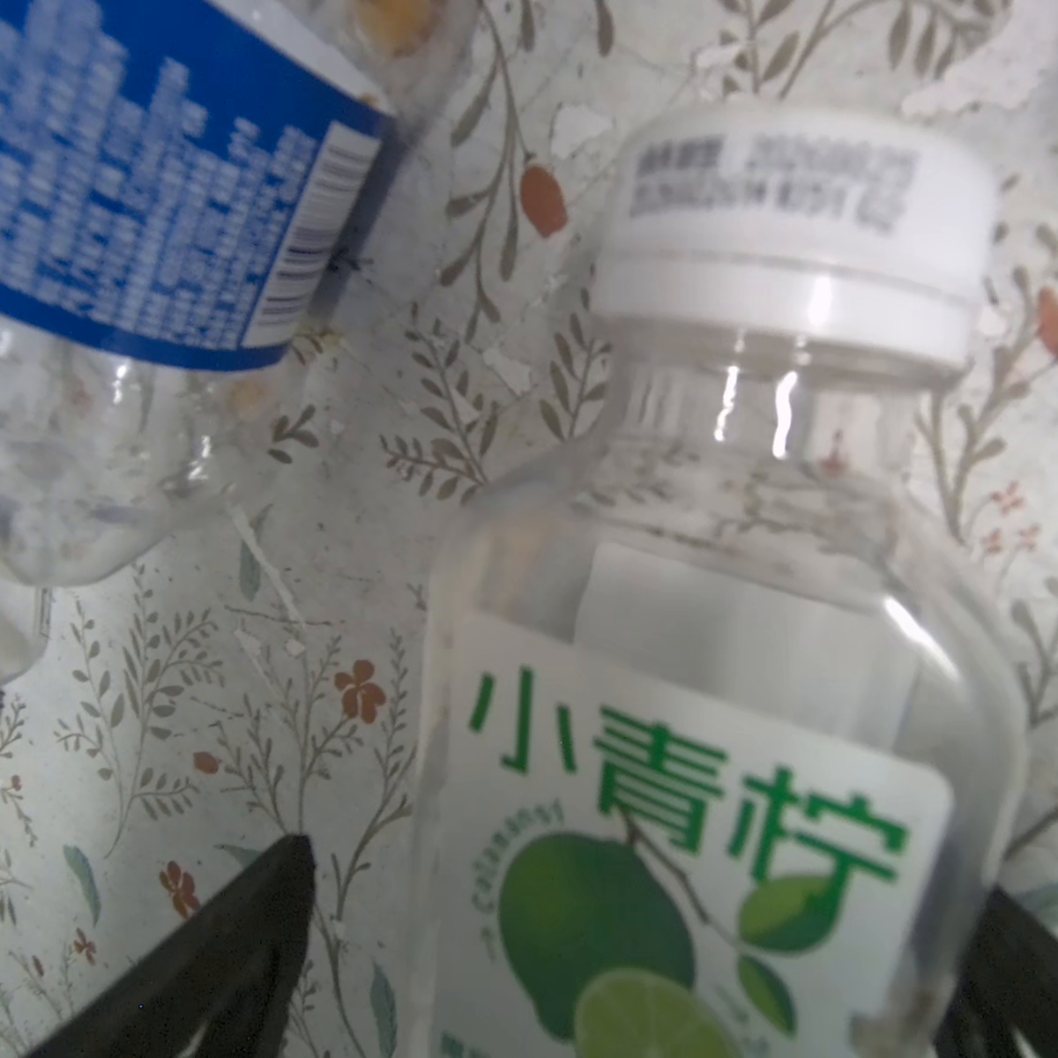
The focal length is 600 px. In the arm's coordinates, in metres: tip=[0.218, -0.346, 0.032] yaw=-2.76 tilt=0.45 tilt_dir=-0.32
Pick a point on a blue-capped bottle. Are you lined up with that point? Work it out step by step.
Blue-capped bottle: at (70, 182)
Going straight down, the gripper lands at: (638, 791)
Error right in the picture ≈ -0.049 m
Error up in the picture ≈ 0.091 m
Picture right, in the arm's axes = (cos(yaw), sin(yaw)) = (cos(-2.76), sin(-2.76)) = (-0.928, -0.372)
Picture up, in the arm's axes = (-sin(yaw), cos(yaw)) = (0.372, -0.928)
Move = error right × picture right + error up × picture up = -0.049 × (-0.928, -0.372) + 0.091 × (0.372, -0.928) = (0.079, -0.066) m
New position = tip + move = (0.218, -0.346) + (0.079, -0.066) = (0.297, -0.412) m
Distance to move = √(0.079² + (-0.066)²) = 0.103 m
Lined up (within 0.02 m)? 0.103 ≥ 0.02, so no
